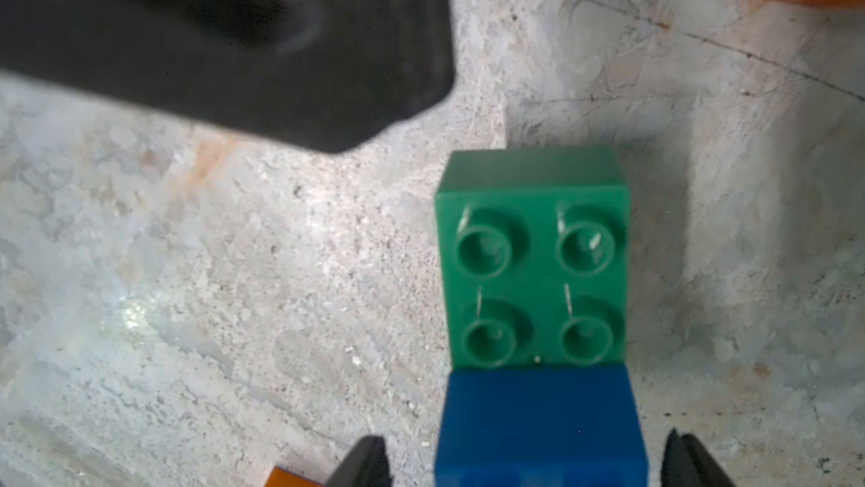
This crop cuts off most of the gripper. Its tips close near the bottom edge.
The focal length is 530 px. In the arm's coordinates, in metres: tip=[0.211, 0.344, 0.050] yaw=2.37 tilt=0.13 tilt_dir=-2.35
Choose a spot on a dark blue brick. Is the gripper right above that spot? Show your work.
Dark blue brick: at (544, 482)
Where the gripper would land: (513, 466)
Error right in the picture ~ 0.005 m
Error up in the picture ~ 0.013 m, after correcting for the viewing angle (in raw pixels, the point is below the landing spot)
Picture right, in the arm's axes = (cos(yaw), sin(yaw)) = (cos(2.37), sin(2.37)) = (-0.717, 0.697)
Picture up, in the arm's axes = (-sin(yaw), cos(yaw)) = (-0.697, -0.717)
Move = error right * picture right + error up * picture up = 0.005 * (-0.717, 0.697) + 0.013 * (-0.697, -0.717) = (-0.013, -0.006) m
Goal = tip + move = (0.211, 0.344) + (-0.013, -0.006) = (0.198, 0.338) m
Length of the move = sqrt((-0.013)**2 + (-0.006)**2) = 0.014 m
Lined up (within 0.02 m)? 0.014 < 0.02, so yes
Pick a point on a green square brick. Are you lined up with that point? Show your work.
Green square brick: at (531, 262)
Where the gripper would land: (513, 466)
Error right in the picture ~ 0.003 m
Error up in the picture ~ 0.037 m
Picture right, in the arm's axes = (cos(yaw), sin(yaw)) = (cos(2.37), sin(2.37)) = (-0.717, 0.697)
Picture up, in the arm's axes = (-sin(yaw), cos(yaw)) = (-0.697, -0.717)
Move = error right * picture right + error up * picture up = 0.003 * (-0.717, 0.697) + 0.037 * (-0.697, -0.717) = (-0.028, -0.024) m
Goal = tip + move = (0.211, 0.344) + (-0.028, -0.024) = (0.183, 0.320) m
Length of the move = sqrt((-0.028)**2 + (-0.024)**2) = 0.037 m
Lined up (within 0.02 m)? 0.037 >= 0.02, so no
